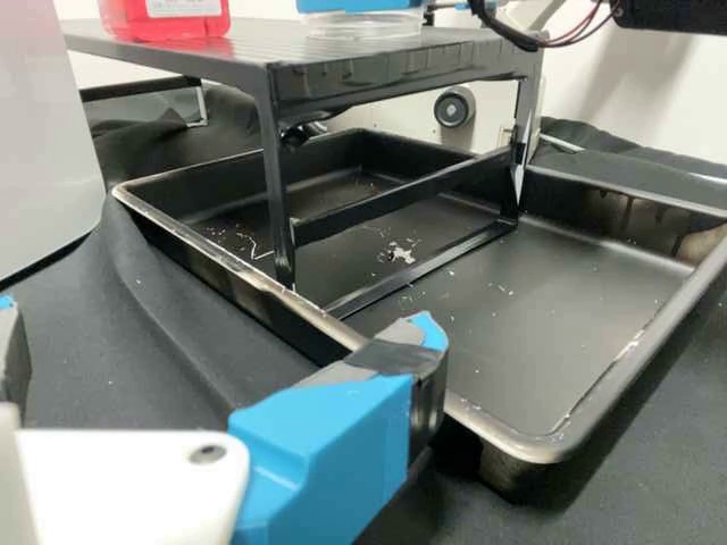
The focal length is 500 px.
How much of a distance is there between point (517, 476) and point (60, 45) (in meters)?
0.37

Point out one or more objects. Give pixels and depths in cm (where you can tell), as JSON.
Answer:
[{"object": "black tray", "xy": [591, 420], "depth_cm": 17.8}, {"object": "dish", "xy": [364, 21]}]

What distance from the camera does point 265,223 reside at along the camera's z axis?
42.5 centimetres

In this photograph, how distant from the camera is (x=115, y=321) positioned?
0.30m

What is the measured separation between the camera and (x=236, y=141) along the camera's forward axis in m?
0.64

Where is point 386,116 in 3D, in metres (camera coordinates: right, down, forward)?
(0.029, -0.176, 0.567)

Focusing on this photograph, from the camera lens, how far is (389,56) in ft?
0.84

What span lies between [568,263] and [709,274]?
0.331 feet

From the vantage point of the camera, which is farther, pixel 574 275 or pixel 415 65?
pixel 574 275

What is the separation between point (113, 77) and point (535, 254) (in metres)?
0.61

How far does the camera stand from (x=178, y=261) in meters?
0.35

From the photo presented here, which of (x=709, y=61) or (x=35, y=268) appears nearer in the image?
(x=35, y=268)

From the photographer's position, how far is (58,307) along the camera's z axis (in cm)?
31.6

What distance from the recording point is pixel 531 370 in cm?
26.8

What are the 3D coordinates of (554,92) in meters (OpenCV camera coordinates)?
(0.240, -0.225, 0.636)

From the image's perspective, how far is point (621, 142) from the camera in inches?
23.16

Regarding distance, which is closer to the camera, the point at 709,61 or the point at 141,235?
the point at 141,235

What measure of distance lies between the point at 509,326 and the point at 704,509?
0.414 ft
